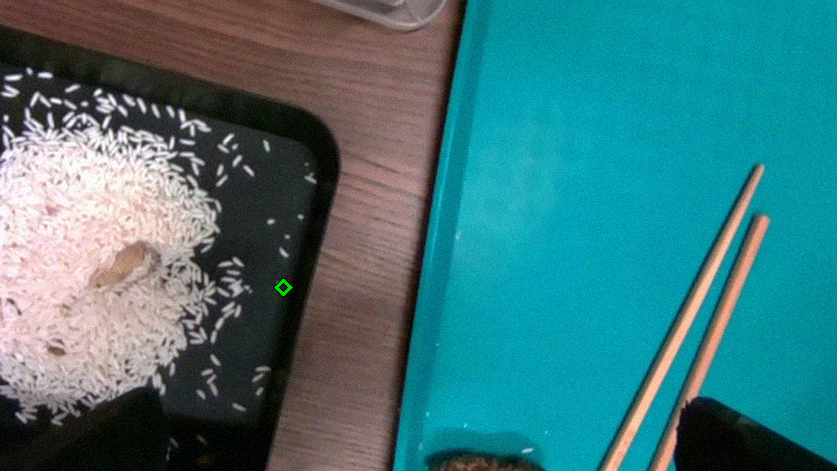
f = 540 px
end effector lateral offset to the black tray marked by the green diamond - left: 7 centimetres
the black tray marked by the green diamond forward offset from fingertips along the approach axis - 16 centimetres
